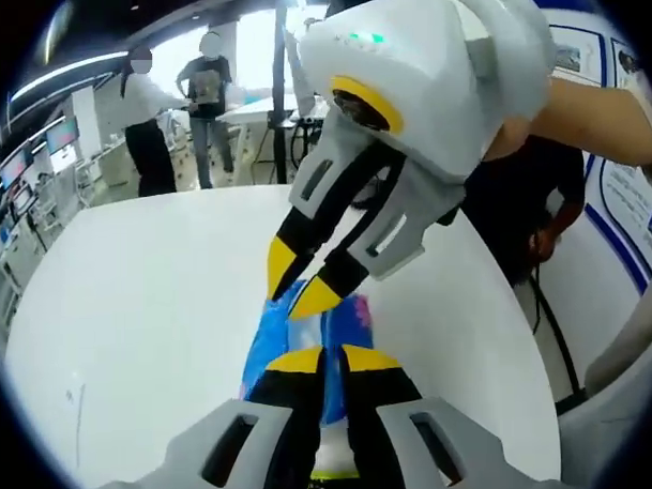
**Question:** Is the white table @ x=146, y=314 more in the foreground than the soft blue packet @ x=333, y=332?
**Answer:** No.

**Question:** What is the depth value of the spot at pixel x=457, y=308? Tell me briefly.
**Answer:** Approximately 22.0 cm.

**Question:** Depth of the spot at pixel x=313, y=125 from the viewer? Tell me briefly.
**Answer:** Estimated at 48.4 cm.

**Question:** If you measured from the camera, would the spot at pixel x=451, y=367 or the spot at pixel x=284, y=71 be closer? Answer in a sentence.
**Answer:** That would be the spot at pixel x=451, y=367.

